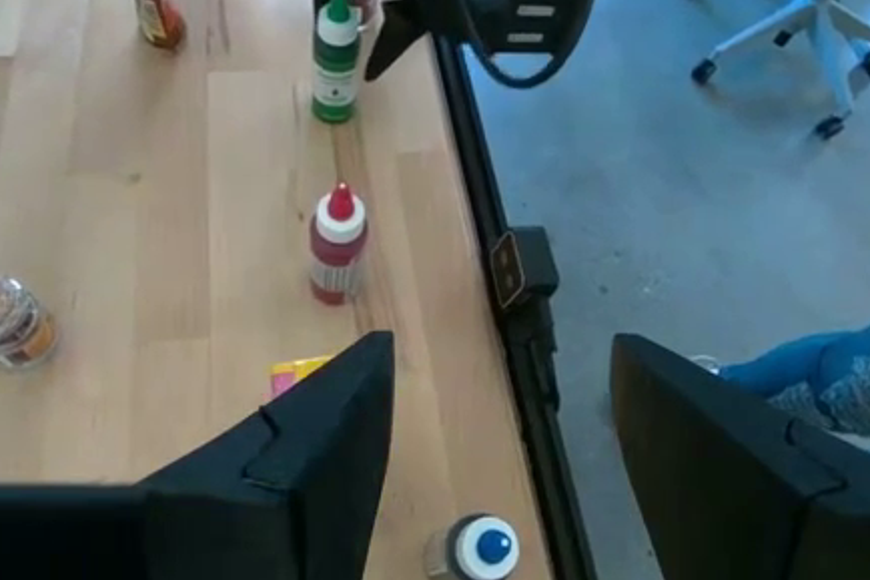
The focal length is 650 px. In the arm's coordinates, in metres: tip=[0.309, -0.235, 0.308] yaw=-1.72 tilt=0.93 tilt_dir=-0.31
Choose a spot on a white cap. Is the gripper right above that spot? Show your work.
White cap: pixel (486, 548)
Going straight down, the gripper lands at: (347, 567)
Error right in the picture: about 0.055 m
Error up in the picture: about -0.001 m
Picture right, in the arm's axes = (cos(yaw), sin(yaw)) = (cos(-1.72), sin(-1.72)) = (-0.149, -0.989)
Picture up, in the arm's axes = (-sin(yaw), cos(yaw)) = (0.989, -0.149)
Move = error right * picture right + error up * picture up = 0.055 * (-0.149, -0.989) + (-0.001) * (0.989, -0.149) = (-0.009, -0.054) m
Goal = tip + move = (0.309, -0.235) + (-0.009, -0.054) = (0.300, -0.289) m
Distance to move = sqrt((-0.009)^2 + (-0.054)^2) = 0.055 m
Lined up (within 0.02 m)? 0.055 >= 0.02, so no
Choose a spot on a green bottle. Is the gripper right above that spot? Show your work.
Green bottle: pixel (335, 23)
Going straight down, the gripper lands at: (347, 567)
Error right in the picture: about -0.040 m
Error up in the picture: about 0.322 m
Picture right, in the arm's axes = (cos(yaw), sin(yaw)) = (cos(-1.72), sin(-1.72)) = (-0.149, -0.989)
Picture up, in the arm's axes = (-sin(yaw), cos(yaw)) = (0.989, -0.149)
Move = error right * picture right + error up * picture up = -0.040 * (-0.149, -0.989) + 0.322 * (0.989, -0.149) = (0.324, -0.008) m
Goal = tip + move = (0.309, -0.235) + (0.324, -0.008) = (0.633, -0.243) m
Distance to move = sqrt(0.324^2 + (-0.008)^2) = 0.324 m
Lined up (within 0.02 m)? 0.324 >= 0.02, so no
